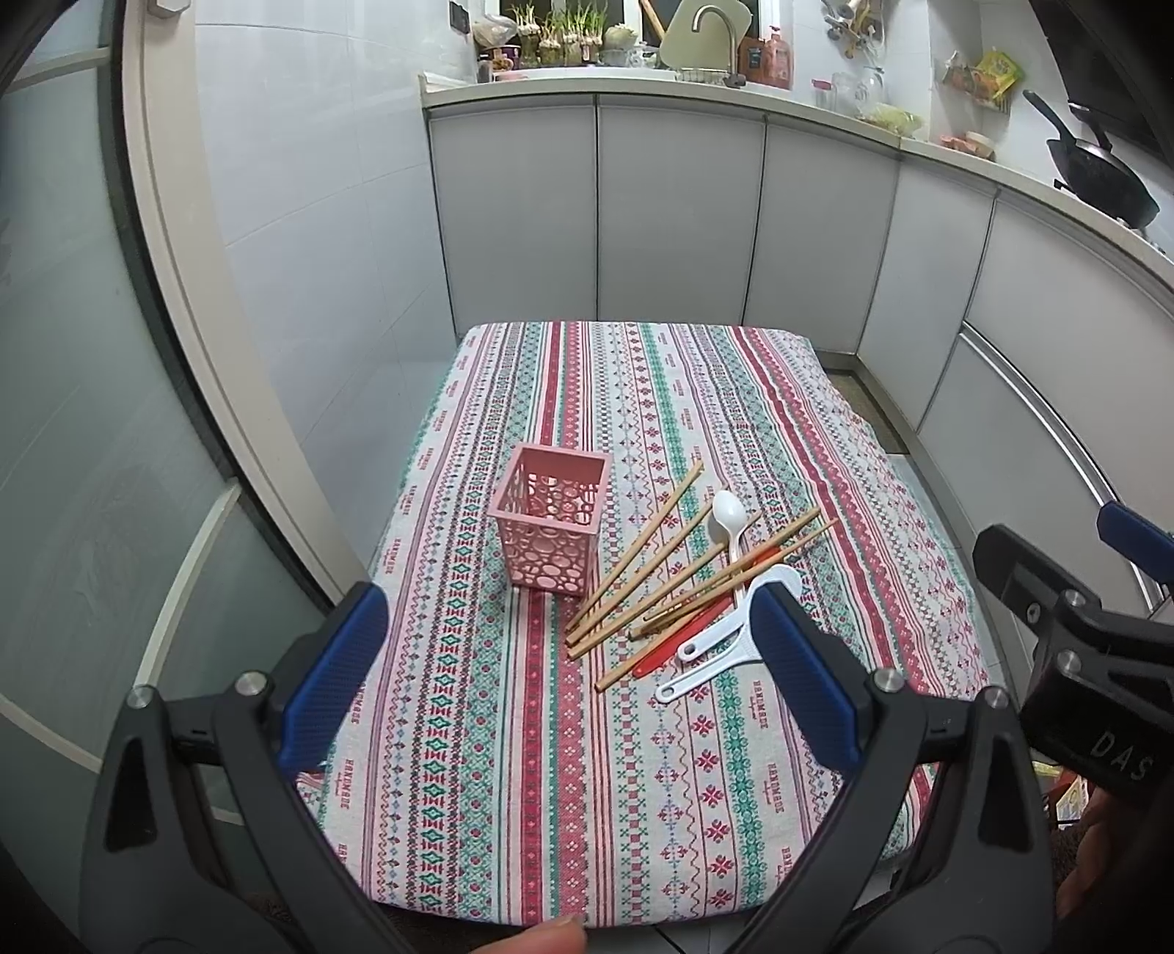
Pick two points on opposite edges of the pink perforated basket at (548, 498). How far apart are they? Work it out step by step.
Real span ≈ 11.5 cm
Opposite edges: (534, 587), (556, 448)
Apparent span = √((556 - 534)² + (587 - 448)²) = 141 px
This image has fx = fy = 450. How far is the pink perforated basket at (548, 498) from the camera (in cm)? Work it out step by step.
Depth = focal length · real span / apparent span = 450 · 11.5 / 141 = 36.7 cm
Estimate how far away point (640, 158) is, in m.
0.866
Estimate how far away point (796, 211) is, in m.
0.917
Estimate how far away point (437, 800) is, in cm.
23.9
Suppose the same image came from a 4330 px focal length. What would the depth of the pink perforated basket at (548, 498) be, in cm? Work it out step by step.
Depth = focal length · real span / apparent span = 4330 · 11.5 / 141 = 353.2 cm
